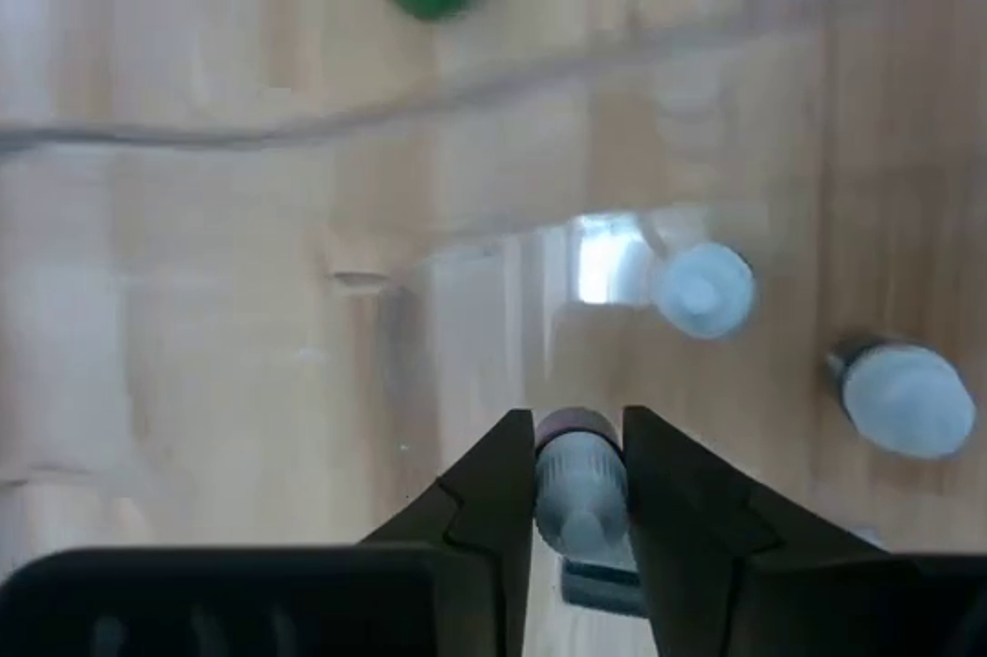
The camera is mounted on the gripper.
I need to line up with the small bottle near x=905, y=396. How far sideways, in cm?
right: 5.2 centimeters
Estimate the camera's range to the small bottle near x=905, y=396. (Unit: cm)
about 9.7 centimeters
